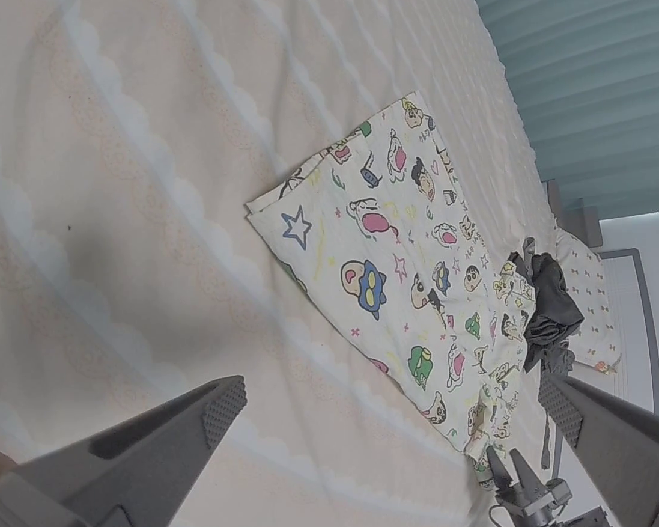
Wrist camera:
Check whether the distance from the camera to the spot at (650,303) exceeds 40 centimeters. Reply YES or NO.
YES.
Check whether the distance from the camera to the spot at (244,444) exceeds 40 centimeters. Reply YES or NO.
NO.
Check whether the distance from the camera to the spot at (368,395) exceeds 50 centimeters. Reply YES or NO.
NO.
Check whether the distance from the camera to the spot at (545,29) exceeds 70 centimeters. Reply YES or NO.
YES.
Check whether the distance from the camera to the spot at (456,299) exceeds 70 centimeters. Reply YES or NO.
NO.
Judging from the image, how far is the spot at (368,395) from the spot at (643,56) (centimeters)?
174.2
